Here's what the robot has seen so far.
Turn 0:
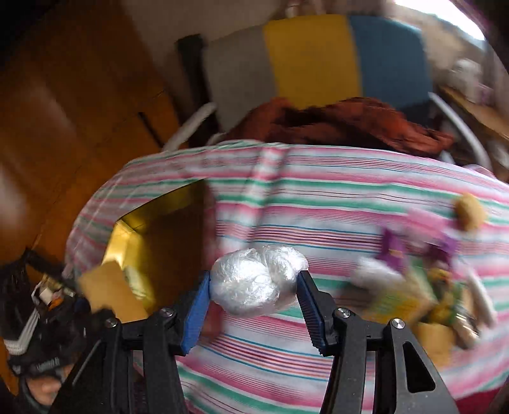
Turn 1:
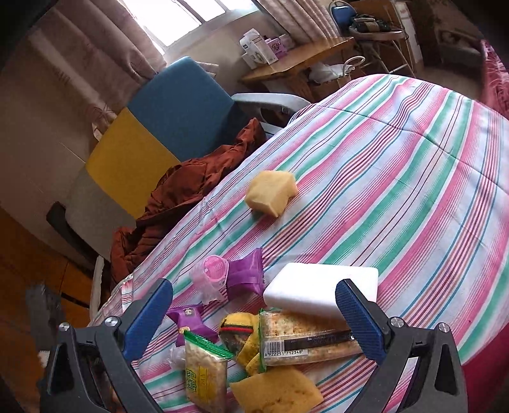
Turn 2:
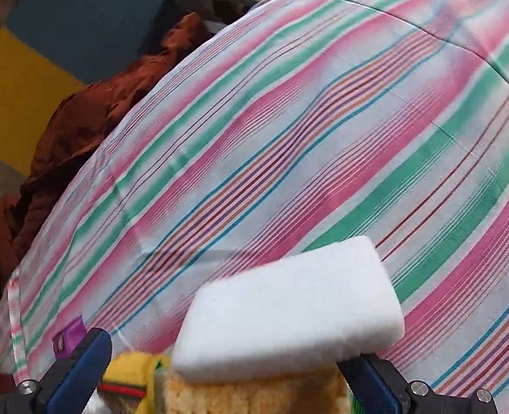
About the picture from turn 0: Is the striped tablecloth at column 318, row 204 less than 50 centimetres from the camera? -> Yes
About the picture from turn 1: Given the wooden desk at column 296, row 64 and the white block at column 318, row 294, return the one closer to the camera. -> The white block
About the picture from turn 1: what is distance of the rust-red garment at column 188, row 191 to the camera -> Roughly 50.2 centimetres
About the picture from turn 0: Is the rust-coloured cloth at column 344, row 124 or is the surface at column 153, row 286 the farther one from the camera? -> The rust-coloured cloth at column 344, row 124
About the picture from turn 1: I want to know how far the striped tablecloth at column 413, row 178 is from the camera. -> Roughly 17.8 centimetres
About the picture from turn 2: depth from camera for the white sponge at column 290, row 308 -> Roughly 10.1 centimetres
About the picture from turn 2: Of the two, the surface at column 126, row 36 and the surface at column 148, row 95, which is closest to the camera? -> The surface at column 148, row 95
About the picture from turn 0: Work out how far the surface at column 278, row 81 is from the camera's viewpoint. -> Roughly 72.6 centimetres
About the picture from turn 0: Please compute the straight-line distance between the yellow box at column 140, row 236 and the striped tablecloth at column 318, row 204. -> Roughly 40.2 centimetres
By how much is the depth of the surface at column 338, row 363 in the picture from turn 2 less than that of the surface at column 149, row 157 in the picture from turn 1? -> 67.7 centimetres
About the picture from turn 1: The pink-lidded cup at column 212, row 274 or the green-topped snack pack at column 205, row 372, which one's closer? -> The green-topped snack pack
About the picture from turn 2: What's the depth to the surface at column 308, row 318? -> Roughly 9.3 centimetres
